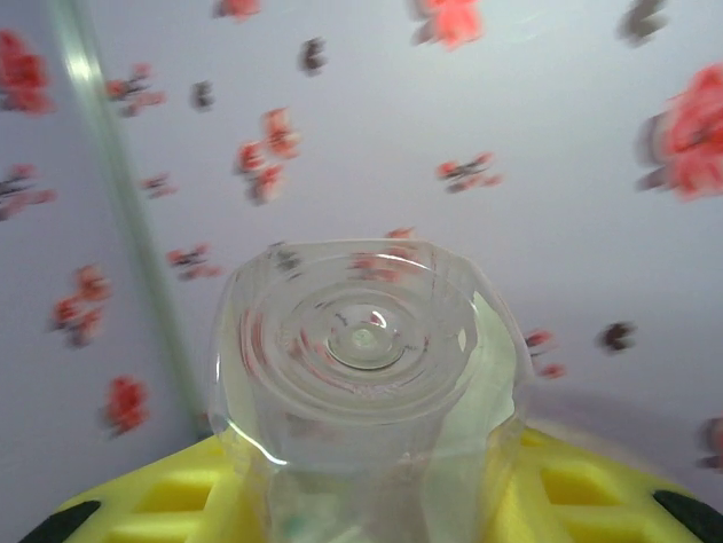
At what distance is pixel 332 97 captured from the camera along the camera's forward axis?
1.882 ft

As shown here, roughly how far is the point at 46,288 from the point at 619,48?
0.844 meters

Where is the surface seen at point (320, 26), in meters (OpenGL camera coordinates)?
(-0.051, 0.301, -0.547)

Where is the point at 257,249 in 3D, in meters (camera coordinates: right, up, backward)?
(-0.169, 0.036, -0.728)

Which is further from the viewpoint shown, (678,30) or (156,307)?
(156,307)

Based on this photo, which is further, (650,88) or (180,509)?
(650,88)

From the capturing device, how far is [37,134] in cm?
69.2

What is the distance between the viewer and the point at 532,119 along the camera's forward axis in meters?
0.475

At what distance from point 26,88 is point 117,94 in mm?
122

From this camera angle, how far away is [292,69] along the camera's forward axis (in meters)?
0.585

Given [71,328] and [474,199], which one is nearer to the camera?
[474,199]

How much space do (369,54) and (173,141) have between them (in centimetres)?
37.4

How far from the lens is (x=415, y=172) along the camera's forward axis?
558 mm

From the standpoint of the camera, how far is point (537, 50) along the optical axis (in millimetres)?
449

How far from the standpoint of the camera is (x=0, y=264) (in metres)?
0.662

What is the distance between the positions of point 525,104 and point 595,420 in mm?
398

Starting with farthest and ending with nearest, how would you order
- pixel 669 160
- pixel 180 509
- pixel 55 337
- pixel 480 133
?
1. pixel 55 337
2. pixel 480 133
3. pixel 669 160
4. pixel 180 509

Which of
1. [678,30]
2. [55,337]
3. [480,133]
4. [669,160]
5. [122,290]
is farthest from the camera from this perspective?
[122,290]

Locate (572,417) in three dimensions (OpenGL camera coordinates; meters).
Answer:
(0.274, -0.190, -0.572)

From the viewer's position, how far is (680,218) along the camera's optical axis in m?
0.441

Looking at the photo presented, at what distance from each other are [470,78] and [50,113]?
25.58 inches

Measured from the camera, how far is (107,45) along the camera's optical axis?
71.5 centimetres

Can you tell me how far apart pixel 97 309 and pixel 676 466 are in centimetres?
90.4
